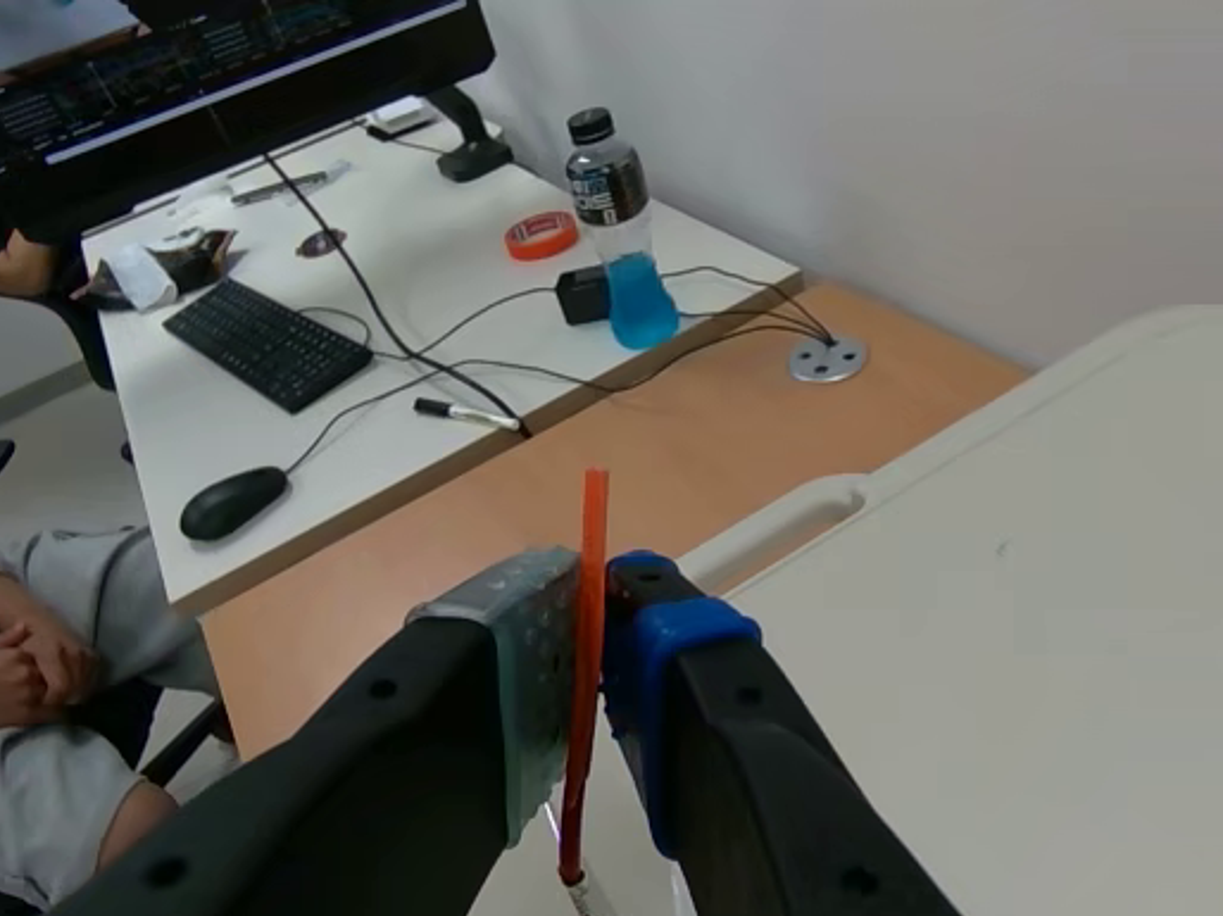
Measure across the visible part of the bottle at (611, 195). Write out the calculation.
Physical size: about 22.6 cm
Edge pixels: (591, 109), (647, 347)
Size in pixels = sqrt((647 - 591)^2 + (347 - 109)^2) = 244 px
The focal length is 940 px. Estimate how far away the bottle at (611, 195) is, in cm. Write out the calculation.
Distance from the camera = focal length * physical size / size in pixels = 940 * 22.6 / 244 = 87.1 cm
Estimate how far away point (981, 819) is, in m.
0.301
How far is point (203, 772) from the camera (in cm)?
163.0
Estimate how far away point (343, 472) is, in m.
0.898
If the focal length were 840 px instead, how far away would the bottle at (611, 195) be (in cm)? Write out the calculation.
Distance from the camera = focal length * physical size / size in pixels = 840 * 22.6 / 244 = 77.8 cm
